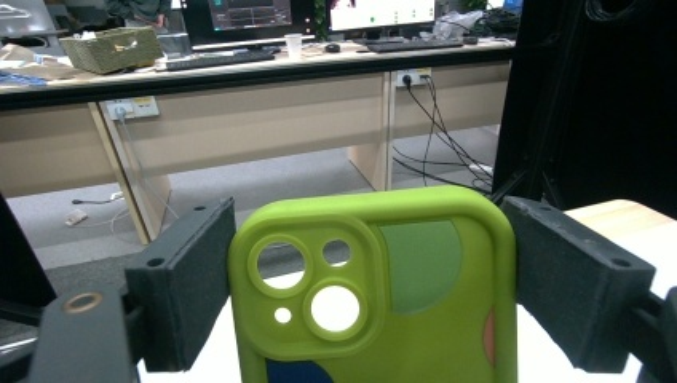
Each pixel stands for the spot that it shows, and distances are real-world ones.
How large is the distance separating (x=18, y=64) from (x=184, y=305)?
78.25 inches

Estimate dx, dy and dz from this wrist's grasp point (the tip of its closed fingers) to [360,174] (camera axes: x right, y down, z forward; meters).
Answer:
(0.127, -0.116, 2.051)

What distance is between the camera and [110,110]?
1.317m

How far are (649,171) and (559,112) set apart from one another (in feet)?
1.110

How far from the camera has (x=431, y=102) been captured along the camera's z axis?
168.0 centimetres

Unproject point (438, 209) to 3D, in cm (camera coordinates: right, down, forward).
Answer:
(2.3, 0.4, 7.8)

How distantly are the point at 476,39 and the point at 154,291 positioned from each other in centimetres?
188.6

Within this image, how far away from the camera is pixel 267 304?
0.079 metres

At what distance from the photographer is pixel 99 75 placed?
1324mm

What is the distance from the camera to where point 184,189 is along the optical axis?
2.120 m

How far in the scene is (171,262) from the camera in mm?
63

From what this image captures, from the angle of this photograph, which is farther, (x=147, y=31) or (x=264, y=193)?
(x=264, y=193)

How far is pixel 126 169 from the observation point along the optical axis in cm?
143.9

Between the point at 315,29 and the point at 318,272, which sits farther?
the point at 315,29

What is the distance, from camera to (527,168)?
4.624ft

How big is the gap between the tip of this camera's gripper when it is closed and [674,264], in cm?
51.9

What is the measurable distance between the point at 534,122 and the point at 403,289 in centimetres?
147.9

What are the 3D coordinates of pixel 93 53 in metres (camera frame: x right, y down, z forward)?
(-0.906, -0.515, 1.272)

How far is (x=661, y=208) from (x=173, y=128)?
5.734ft

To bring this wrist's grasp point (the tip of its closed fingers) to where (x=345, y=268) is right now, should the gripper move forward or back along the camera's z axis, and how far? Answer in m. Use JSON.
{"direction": "back", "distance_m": 0.034}

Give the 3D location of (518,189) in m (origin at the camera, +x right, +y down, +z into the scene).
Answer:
(0.771, -0.013, 1.477)

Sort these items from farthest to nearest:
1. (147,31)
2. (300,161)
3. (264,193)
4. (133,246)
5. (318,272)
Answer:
(300,161) > (264,193) > (133,246) > (147,31) > (318,272)

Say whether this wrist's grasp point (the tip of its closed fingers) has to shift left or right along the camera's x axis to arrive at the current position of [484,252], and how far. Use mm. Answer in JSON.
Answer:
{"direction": "right", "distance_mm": 24}

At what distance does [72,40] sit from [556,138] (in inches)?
73.84

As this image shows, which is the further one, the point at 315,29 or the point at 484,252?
the point at 315,29

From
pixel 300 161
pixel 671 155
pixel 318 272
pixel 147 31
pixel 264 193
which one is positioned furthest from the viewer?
pixel 300 161

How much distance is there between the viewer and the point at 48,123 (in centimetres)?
129.0
